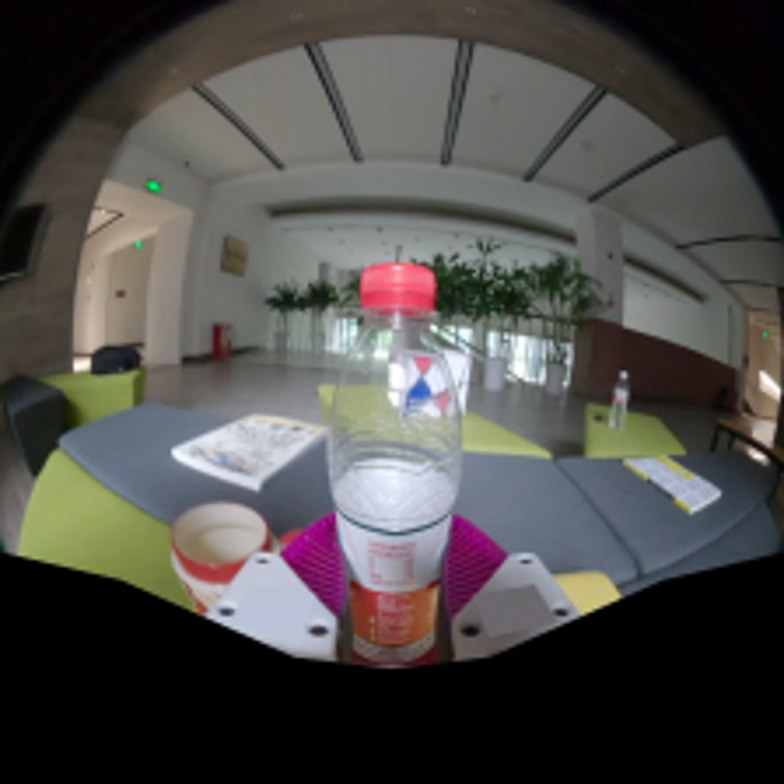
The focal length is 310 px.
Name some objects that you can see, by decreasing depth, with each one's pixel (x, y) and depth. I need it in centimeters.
1. green potted plant: [285, 299]; 602.7 cm
2. green potted plant: [320, 295]; 585.6 cm
3. red fire extinguisher box: [222, 334]; 465.4 cm
4. green ottoman: [642, 435]; 91.3 cm
5. green ottoman: [477, 435]; 84.6 cm
6. white magazine: [250, 449]; 59.7 cm
7. red and white cup: [211, 544]; 17.2 cm

